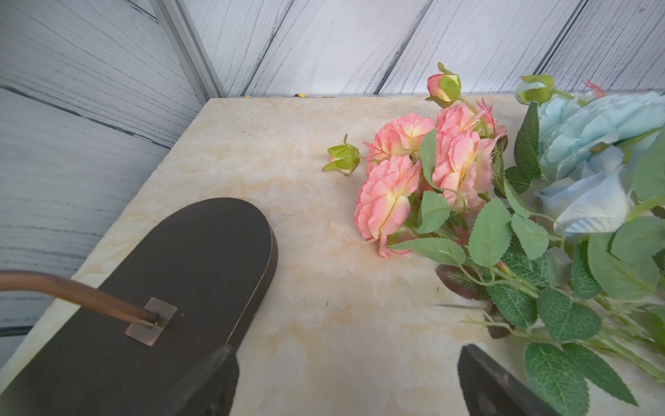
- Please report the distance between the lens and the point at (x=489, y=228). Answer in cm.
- Approx. 14.4 cm
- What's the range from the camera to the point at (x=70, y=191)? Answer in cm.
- Approx. 22.7 cm
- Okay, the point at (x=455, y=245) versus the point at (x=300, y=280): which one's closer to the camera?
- The point at (x=455, y=245)
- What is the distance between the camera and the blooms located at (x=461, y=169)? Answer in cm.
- Approx. 17.1 cm
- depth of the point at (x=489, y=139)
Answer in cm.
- Approx. 19.1 cm
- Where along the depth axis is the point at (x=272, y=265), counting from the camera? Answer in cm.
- Approx. 17.6 cm
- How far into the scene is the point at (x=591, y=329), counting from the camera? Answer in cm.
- Approx. 13.1 cm
